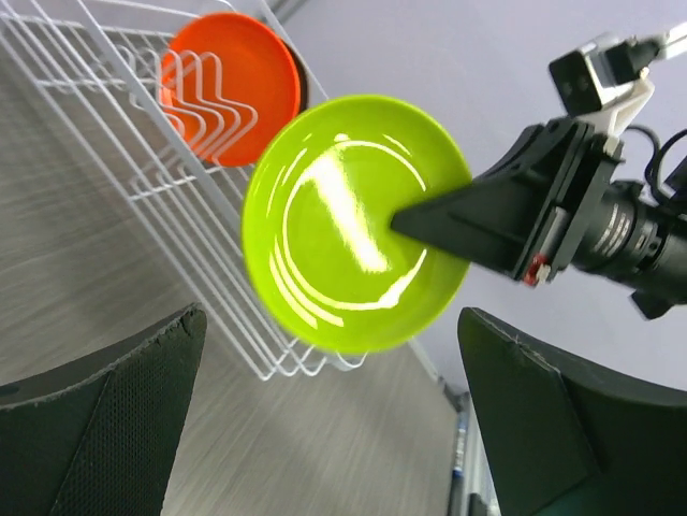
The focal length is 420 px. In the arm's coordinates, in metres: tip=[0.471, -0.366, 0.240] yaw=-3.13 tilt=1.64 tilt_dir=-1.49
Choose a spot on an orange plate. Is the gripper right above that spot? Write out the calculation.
Orange plate: pixel (253, 70)
Going straight down, the gripper lands at: (70, 464)
Offset right in the picture ~ -0.023 m, after correcting for the viewing angle (in raw pixels, the point is right of the landing spot)
Offset up in the picture ~ 0.356 m
Picture right, in the arm's axes = (cos(yaw), sin(yaw)) = (cos(-3.13), sin(-3.13)) = (-1.000, -0.012)
Picture up, in the arm's axes = (-sin(yaw), cos(yaw)) = (0.012, -1.000)
Move = offset right * picture right + offset up * picture up = -0.023 * (-1.000, -0.012) + 0.356 * (0.012, -1.000) = (0.027, -0.356) m
Goal = tip + move = (0.471, -0.366) + (0.027, -0.356) = (0.498, -0.722) m
Distance to move = sqrt(0.027**2 + (-0.356)**2) = 0.357 m
Lined up (within 0.02 m)? 0.357 >= 0.02, so no
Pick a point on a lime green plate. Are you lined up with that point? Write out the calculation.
Lime green plate: pixel (354, 287)
Going straight down, the gripper lands at: (70, 464)
Offset right in the picture ~ 0.059 m
Offset up in the picture ~ 0.074 m
Picture right, in the arm's axes = (cos(yaw), sin(yaw)) = (cos(-3.13), sin(-3.13)) = (-1.000, -0.012)
Picture up, in the arm's axes = (-sin(yaw), cos(yaw)) = (0.012, -1.000)
Move = offset right * picture right + offset up * picture up = 0.059 * (-1.000, -0.012) + 0.074 * (0.012, -1.000) = (-0.058, -0.075) m
Goal = tip + move = (0.471, -0.366) + (-0.058, -0.075) = (0.413, -0.441) m
Distance to move = sqrt((-0.058)**2 + (-0.075)**2) = 0.095 m
Lined up (within 0.02 m)? 0.095 >= 0.02, so no
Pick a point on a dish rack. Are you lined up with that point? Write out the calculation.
Dish rack: pixel (56, 53)
Going straight down, the gripper lands at: (70, 464)
Offset right in the picture ~ -0.159 m
Offset up in the picture ~ 0.306 m
Picture right, in the arm's axes = (cos(yaw), sin(yaw)) = (cos(-3.13), sin(-3.13)) = (-1.000, -0.012)
Picture up, in the arm's axes = (-sin(yaw), cos(yaw)) = (0.012, -1.000)
Move = offset right * picture right + offset up * picture up = -0.159 * (-1.000, -0.012) + 0.306 * (0.012, -1.000) = (0.163, -0.304) m
Goal = tip + move = (0.471, -0.366) + (0.163, -0.304) = (0.634, -0.670) m
Distance to move = sqrt(0.163**2 + (-0.304)**2) = 0.345 m
Lined up (within 0.02 m)? 0.345 >= 0.02, so no
